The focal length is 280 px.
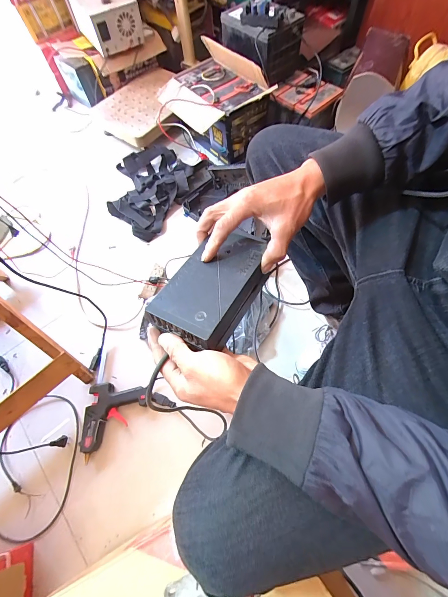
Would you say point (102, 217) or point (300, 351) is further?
point (102, 217)

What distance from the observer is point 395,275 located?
355 mm

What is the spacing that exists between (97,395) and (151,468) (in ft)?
0.73

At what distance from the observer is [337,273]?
1.895ft

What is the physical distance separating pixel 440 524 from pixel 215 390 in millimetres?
187

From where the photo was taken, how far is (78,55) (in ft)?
3.41

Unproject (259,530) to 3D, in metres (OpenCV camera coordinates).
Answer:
(0.031, 0.202, 0.246)

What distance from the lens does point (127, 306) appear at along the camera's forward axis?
829 millimetres

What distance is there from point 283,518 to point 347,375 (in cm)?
15.9

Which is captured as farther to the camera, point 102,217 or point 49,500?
point 102,217

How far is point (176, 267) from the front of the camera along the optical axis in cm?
87.3

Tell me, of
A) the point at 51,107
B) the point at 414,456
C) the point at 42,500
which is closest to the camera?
the point at 414,456

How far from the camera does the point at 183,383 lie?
1.010ft

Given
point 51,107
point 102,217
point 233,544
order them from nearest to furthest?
point 233,544, point 102,217, point 51,107

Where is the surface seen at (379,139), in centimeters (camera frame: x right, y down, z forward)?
(17.7, -18.1, 32.2)

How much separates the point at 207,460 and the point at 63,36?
1514 millimetres

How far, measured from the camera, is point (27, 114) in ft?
4.14

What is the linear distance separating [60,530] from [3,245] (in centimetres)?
80.0

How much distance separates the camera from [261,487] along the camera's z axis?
26.1 centimetres

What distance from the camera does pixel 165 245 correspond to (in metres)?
0.93

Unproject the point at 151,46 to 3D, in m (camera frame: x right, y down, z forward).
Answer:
(-0.281, -0.978, 1.096)

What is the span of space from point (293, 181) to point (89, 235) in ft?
2.68

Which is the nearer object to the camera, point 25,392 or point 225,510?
point 225,510
